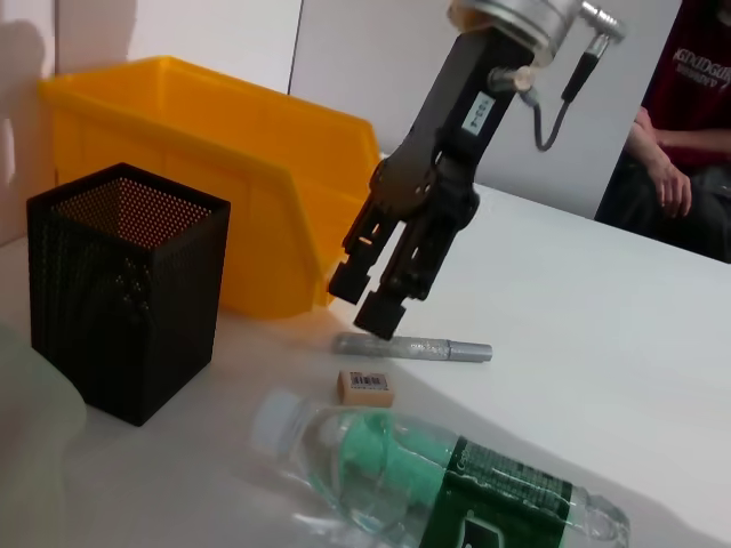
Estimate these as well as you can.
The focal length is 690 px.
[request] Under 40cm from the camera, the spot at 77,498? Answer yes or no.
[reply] yes
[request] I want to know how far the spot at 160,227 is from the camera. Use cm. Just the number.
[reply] 40.2
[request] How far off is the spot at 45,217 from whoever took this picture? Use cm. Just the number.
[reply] 33.2
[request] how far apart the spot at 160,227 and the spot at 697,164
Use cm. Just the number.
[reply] 171.3
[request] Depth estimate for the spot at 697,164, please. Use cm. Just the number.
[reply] 178.6
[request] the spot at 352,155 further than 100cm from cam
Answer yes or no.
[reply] no
